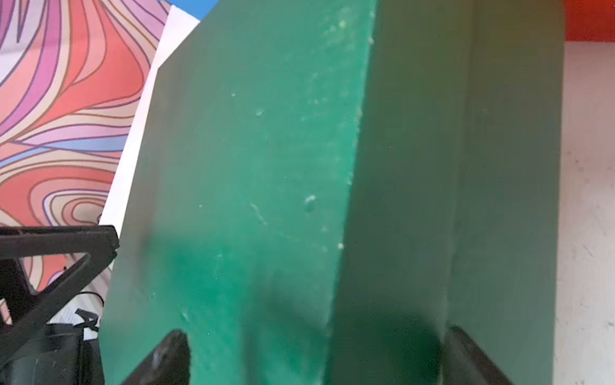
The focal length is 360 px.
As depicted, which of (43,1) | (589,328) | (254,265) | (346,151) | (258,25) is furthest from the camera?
(43,1)

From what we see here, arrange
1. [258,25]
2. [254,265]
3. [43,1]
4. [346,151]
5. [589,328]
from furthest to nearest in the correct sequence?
[43,1] > [589,328] > [258,25] > [254,265] > [346,151]

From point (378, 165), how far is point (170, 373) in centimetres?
6.6

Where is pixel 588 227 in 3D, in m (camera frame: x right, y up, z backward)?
(0.175, -0.019, -0.220)

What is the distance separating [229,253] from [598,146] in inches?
9.37

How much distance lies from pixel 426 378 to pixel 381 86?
0.067m

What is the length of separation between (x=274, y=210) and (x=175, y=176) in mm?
115

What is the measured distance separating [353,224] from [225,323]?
2.30 inches

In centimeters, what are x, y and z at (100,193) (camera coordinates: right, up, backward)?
(-39.7, 0.4, -70.6)

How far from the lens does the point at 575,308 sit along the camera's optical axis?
220 mm

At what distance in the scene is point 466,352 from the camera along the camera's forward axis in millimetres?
85

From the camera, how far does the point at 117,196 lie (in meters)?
0.621

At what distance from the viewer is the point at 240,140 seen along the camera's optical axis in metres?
0.133

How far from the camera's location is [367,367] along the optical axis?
0.083m

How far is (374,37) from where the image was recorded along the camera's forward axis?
0.080 meters

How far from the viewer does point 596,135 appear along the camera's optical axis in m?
0.221

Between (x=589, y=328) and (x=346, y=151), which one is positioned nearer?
(x=346, y=151)

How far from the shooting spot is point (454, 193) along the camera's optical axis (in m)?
0.098

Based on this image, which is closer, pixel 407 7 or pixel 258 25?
pixel 407 7

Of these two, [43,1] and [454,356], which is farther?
[43,1]

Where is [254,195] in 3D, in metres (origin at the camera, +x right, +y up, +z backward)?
(-0.017, 0.000, -0.115)

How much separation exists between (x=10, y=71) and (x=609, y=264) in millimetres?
755

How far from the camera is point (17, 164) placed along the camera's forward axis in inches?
23.68
